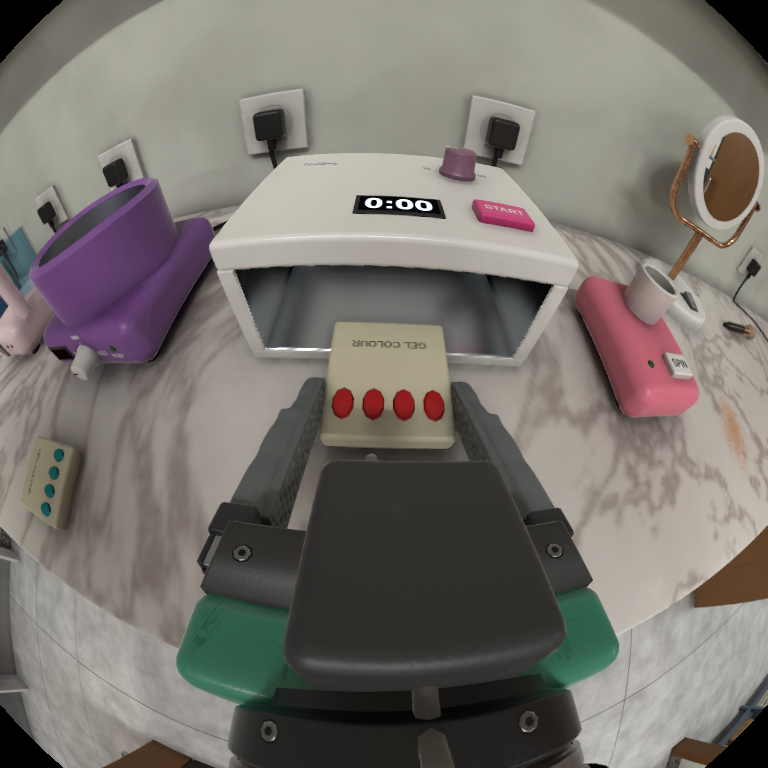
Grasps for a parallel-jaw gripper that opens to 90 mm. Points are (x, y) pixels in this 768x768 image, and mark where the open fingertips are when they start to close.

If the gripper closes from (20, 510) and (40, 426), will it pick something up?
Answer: No

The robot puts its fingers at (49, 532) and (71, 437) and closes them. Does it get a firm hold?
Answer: Yes

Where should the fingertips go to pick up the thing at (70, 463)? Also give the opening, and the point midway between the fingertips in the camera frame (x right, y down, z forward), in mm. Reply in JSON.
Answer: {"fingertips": [[40, 527], [66, 435]], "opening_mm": 89, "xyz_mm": [-285, 83, 134]}

